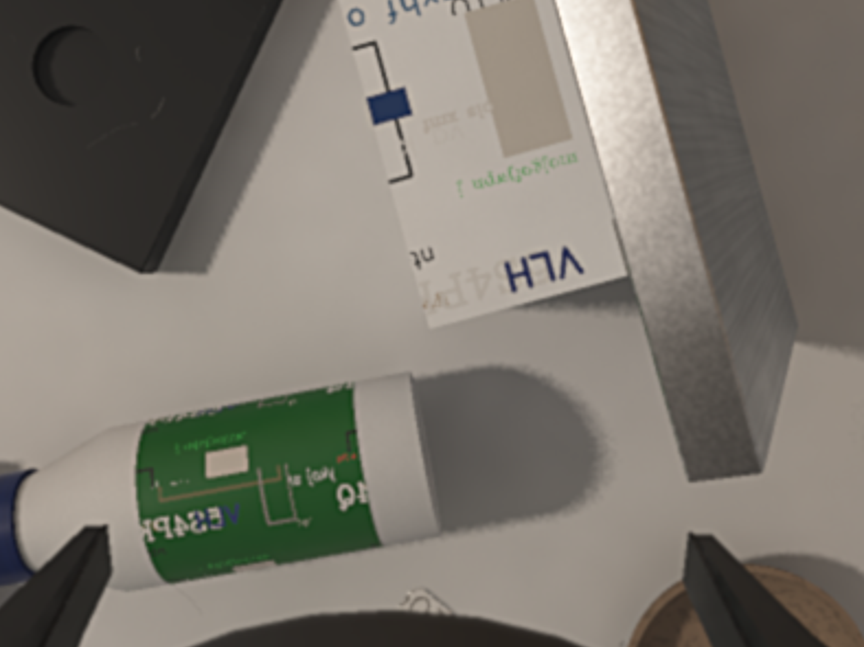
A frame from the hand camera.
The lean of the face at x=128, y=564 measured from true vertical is 61 deg.
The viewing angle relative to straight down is 5 deg.
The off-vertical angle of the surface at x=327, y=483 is 87 deg.
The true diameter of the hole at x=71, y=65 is 23 mm.
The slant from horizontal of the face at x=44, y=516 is 26 deg.
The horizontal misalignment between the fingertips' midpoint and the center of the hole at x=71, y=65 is 134 mm.
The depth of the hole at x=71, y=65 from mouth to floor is 4 mm.
